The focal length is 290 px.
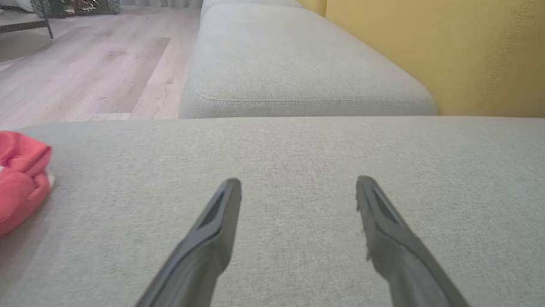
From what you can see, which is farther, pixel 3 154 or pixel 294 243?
pixel 3 154

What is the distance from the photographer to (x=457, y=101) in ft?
2.067

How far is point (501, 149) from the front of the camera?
13.72 inches

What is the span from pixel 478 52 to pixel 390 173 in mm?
473

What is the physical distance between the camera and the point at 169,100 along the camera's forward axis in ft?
4.323

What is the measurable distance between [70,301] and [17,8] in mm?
3565

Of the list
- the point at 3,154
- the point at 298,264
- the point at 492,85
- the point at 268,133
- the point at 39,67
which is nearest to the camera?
the point at 298,264

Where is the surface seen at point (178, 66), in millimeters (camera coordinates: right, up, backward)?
(-523, 487, -1694)

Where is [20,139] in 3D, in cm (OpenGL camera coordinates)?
(-23.3, 1.3, -28.1)

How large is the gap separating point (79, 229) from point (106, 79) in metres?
1.466

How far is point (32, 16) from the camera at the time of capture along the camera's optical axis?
253.7 centimetres

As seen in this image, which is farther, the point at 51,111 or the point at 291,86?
the point at 51,111

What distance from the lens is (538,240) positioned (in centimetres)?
22.2

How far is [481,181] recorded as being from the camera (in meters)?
0.286

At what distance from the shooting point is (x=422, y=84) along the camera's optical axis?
2.404ft

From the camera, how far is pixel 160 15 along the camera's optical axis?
9.422 feet

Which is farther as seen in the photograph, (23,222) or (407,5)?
(407,5)

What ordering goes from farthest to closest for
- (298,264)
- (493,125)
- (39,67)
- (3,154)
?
1. (39,67)
2. (493,125)
3. (3,154)
4. (298,264)

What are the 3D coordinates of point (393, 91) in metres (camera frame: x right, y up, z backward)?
(0.260, 0.134, -0.611)

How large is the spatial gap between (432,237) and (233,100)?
423mm

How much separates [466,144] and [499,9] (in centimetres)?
36.5

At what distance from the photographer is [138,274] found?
0.198 meters

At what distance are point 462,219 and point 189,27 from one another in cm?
270.1
